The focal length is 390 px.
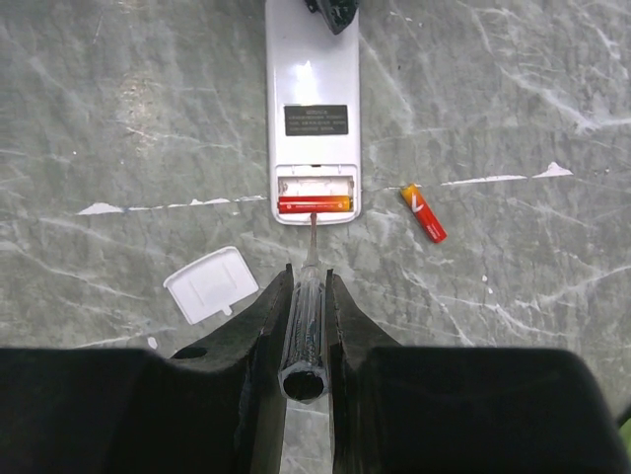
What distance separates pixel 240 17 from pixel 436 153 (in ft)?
0.486

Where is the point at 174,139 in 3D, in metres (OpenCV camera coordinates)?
(-0.089, -0.057, 0.230)

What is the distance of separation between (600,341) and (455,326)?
12.4 centimetres

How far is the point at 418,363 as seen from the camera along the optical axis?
0.034 meters

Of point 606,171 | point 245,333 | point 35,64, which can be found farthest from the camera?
point 606,171

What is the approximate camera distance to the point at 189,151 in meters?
0.233

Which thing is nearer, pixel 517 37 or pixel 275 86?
pixel 275 86

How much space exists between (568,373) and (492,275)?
262 millimetres

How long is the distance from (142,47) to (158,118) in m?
0.040

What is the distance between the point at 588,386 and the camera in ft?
0.107

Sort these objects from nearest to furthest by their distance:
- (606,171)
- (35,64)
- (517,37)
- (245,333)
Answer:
(245,333)
(35,64)
(517,37)
(606,171)

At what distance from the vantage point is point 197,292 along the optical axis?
0.241m

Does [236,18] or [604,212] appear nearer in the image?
[236,18]

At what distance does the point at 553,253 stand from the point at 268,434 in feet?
0.881

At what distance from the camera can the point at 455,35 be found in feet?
0.817

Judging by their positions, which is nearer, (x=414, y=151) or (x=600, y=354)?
(x=414, y=151)

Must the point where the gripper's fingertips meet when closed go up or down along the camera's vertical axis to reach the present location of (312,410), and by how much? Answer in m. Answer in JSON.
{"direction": "down", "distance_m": 0.102}

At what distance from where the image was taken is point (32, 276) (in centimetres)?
22.7

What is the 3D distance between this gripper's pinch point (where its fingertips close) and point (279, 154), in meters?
0.100

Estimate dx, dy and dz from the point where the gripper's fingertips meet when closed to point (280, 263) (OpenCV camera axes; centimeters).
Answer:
(-2.2, 0.0, 10.0)

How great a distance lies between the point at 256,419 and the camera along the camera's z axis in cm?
7.0

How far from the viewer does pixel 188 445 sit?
46mm

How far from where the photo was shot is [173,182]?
0.233 metres

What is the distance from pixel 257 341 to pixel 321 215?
156 mm

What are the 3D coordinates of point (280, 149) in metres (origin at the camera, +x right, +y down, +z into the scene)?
(-0.024, -0.049, 0.223)

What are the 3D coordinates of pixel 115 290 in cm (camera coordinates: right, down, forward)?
(-12.7, 3.4, 23.6)

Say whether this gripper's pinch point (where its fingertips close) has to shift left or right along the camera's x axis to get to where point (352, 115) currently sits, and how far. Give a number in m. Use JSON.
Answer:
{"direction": "right", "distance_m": 0.023}
